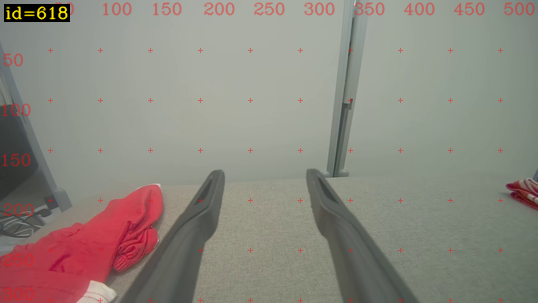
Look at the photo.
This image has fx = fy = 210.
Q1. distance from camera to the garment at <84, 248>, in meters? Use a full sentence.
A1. Relative to the camera, the garment at <84, 248> sits at a depth of 0.233 metres.

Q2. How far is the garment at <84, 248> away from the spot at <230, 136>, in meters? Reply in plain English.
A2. Straight-line distance, the garment at <84, 248> to the spot at <230, 136>: 0.498 metres.

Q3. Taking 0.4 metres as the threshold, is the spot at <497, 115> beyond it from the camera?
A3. yes

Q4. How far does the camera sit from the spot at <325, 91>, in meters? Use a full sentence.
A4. Looking through the camera, the spot at <325, 91> is about 0.664 metres away.

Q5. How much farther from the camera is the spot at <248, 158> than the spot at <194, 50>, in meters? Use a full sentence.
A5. The difference in camera distance, the spot at <248, 158> minus the spot at <194, 50>, is 0.143 metres.

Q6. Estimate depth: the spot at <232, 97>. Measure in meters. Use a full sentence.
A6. Measured from the camera, the spot at <232, 97> is 0.641 metres away.

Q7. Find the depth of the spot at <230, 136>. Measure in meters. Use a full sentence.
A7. From the lens, the spot at <230, 136> is about 0.687 metres away.

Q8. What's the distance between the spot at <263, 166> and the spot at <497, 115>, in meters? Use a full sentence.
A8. In the real scene, the spot at <263, 166> and the spot at <497, 115> are separated by 0.909 metres, point to point.

